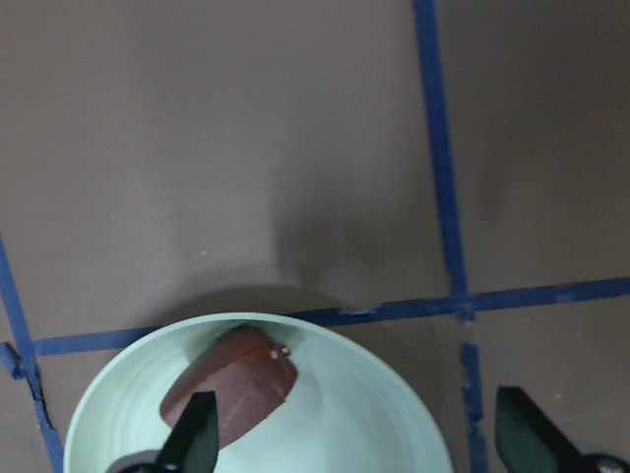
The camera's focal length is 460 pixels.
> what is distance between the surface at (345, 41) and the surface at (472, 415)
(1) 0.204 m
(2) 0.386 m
(1)
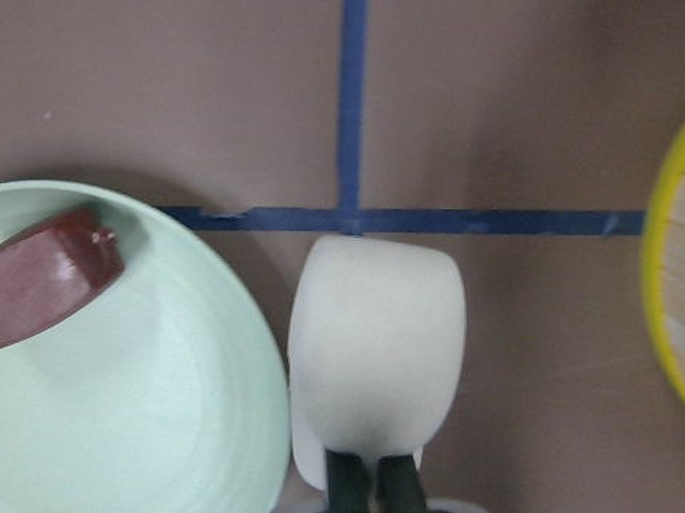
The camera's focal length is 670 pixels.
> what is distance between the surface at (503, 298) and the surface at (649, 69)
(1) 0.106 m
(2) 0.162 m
(1)
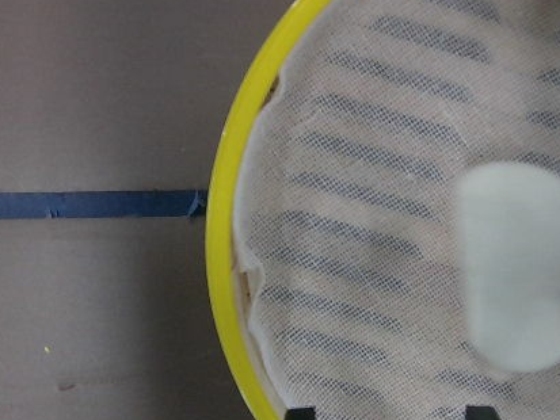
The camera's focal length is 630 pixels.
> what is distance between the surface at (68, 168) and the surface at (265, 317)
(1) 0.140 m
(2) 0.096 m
(2)
